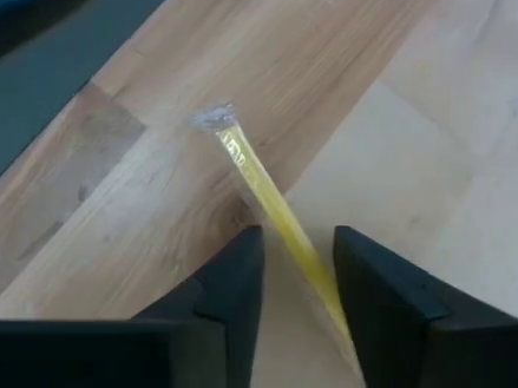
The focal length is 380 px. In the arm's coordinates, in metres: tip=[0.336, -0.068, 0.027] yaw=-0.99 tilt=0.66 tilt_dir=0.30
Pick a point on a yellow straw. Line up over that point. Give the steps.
Yellow straw: pixel (275, 218)
Spot straight below the gripper: (301, 245)
Error right in the picture ≈ -0.009 m
Error up in the picture ≈ 0.006 m
Picture right, in the arm's axes = (cos(yaw), sin(yaw)) = (cos(-0.99), sin(-0.99)) = (0.549, -0.836)
Picture up, in the arm's axes = (-sin(yaw), cos(yaw)) = (0.836, 0.549)
Move = error right × picture right + error up × picture up = -0.009 × (0.549, -0.836) + 0.006 × (0.836, 0.549) = (0.000, 0.011) m
Goal = tip + move = (0.336, -0.068) + (0.000, 0.011) = (0.336, -0.057) m
Distance to move = √(0.000² + 0.011²) = 0.011 m
Lined up before the move (within 0.02 m)? 0.011 < 0.02, so yes
